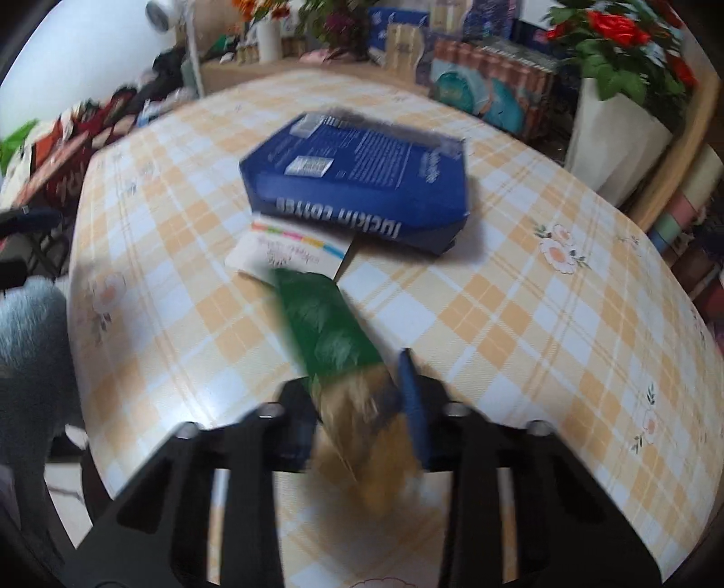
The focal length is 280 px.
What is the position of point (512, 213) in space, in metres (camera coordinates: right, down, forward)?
(0.136, -0.070, 0.220)

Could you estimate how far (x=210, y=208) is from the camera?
202mm

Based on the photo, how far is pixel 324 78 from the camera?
45.5 cm

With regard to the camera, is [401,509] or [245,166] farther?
[245,166]

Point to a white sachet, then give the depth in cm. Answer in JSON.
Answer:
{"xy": [288, 256], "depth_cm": 16.0}

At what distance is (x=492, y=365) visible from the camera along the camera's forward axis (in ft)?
0.464

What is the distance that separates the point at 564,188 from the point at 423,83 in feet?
1.561

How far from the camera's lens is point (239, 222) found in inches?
7.60

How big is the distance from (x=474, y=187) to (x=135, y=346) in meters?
0.303

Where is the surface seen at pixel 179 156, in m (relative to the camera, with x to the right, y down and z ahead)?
(-0.227, -0.166, 0.260)

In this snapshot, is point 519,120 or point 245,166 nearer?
point 245,166

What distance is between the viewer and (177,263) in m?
0.169

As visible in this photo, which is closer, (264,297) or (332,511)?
(332,511)

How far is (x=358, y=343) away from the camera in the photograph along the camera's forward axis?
0.105m

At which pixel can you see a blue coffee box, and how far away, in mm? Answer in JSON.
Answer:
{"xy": [362, 181], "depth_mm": 159}

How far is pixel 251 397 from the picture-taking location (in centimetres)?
12.5

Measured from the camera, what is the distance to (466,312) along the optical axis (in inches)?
6.31

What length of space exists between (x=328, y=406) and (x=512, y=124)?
45.8cm

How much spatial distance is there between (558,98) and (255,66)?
3.430 feet
